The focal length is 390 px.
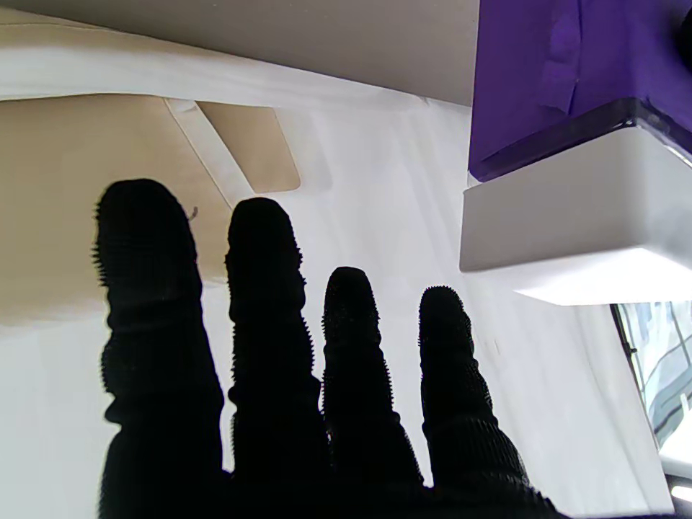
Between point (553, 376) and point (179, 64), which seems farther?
point (553, 376)

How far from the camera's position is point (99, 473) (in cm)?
30.9

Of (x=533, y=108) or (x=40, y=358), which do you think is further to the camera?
(x=40, y=358)

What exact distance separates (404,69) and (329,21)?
0.169m

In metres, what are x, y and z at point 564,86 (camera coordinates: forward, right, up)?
(0.110, 0.062, 0.049)

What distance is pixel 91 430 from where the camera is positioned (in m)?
0.314

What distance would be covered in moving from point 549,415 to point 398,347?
343mm

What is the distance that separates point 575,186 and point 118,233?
0.357ft

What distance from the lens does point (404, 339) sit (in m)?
0.513

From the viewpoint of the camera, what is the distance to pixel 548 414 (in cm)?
65.5

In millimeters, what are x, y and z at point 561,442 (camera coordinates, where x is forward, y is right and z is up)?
(654, 358, -304)

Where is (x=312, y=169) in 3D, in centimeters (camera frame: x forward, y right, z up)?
(50.4, -4.3, 11.5)

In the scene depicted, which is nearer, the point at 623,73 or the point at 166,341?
the point at 166,341

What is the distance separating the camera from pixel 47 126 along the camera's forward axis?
35.8cm

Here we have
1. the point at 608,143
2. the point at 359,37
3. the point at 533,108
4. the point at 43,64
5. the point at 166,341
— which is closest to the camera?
the point at 166,341

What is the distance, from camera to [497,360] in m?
0.615

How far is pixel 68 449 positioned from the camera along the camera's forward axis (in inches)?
11.98

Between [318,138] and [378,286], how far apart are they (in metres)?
0.211

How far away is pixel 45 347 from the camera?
1.038 feet

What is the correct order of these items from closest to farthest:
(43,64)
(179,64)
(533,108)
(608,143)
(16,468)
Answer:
(608,143) < (533,108) < (16,468) < (43,64) < (179,64)

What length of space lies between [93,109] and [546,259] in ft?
1.418

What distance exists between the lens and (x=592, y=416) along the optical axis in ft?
2.392

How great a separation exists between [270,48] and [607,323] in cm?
86.6
